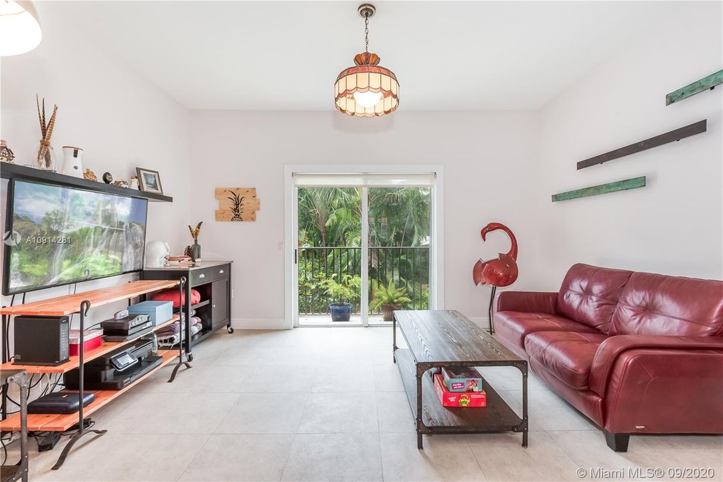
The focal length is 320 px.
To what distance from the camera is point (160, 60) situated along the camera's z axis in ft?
9.35

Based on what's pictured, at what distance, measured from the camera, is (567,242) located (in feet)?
11.4

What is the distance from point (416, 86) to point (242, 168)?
2.27 m

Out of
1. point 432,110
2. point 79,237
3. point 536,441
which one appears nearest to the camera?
point 536,441

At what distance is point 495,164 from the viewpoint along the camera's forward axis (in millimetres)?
3992

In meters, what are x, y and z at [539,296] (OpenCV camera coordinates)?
(1.71, 0.53, 3.05)

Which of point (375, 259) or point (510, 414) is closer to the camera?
point (510, 414)

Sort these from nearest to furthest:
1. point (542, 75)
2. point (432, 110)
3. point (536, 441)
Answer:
1. point (536, 441)
2. point (542, 75)
3. point (432, 110)

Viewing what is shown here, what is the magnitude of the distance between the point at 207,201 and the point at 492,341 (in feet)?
11.6

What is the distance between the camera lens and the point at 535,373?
2439 mm

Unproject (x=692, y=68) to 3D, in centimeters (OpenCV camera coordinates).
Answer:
(224, -116, 213)

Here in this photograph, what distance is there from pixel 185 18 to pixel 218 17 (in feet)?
0.82

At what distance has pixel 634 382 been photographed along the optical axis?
1.60 metres

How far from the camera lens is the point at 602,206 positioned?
2943 millimetres

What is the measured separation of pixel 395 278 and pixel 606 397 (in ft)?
8.74

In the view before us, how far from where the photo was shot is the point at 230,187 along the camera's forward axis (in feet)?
13.0

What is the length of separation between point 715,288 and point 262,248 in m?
3.93

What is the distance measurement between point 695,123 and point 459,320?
6.70 feet

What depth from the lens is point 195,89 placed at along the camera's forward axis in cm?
339

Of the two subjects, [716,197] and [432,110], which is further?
[432,110]

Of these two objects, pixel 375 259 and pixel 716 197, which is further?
pixel 375 259

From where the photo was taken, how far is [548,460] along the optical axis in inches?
64.5

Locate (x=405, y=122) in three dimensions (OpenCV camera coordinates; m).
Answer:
(0.55, -1.48, 3.96)
